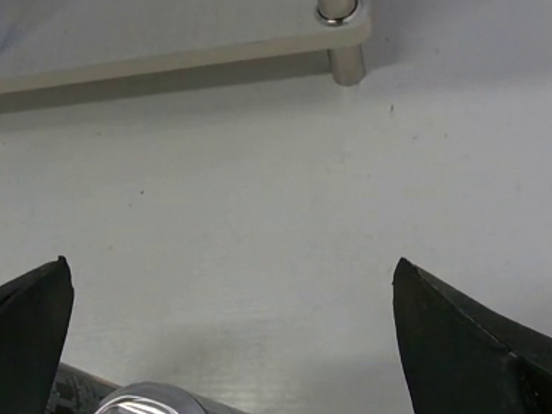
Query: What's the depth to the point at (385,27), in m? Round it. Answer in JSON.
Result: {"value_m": 0.45}
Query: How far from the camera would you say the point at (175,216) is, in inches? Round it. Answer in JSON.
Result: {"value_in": 16}
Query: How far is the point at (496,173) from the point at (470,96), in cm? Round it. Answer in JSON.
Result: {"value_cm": 6}
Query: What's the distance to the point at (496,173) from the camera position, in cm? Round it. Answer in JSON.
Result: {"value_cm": 38}
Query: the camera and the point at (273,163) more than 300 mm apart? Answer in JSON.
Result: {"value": true}
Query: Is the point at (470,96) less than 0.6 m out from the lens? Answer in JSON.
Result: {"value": true}
